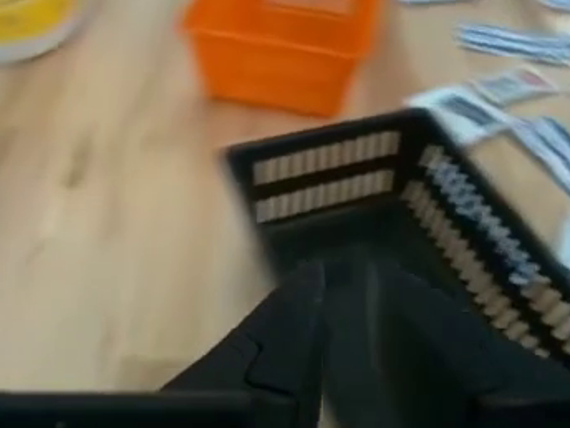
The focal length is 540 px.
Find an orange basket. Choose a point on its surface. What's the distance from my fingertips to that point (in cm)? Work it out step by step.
Where the fingertips would meet: at (349, 288), depth ≈ 11.0 cm
Orange basket: at (280, 20), depth ≈ 42.8 cm
Forward = object depth − fingertip depth = 42.8 − 11.0 = 31.8 cm
Right of the fingertips ≈ -2.5 cm
Down from the fingertips ≈ -15.7 cm
Distance = √(forward² + right² + down²) = √(31.8² + (-2.5)² + (-15.7)²) = 35.6 cm
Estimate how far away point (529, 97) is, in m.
0.385
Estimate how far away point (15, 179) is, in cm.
29.8
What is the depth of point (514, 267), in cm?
23.1
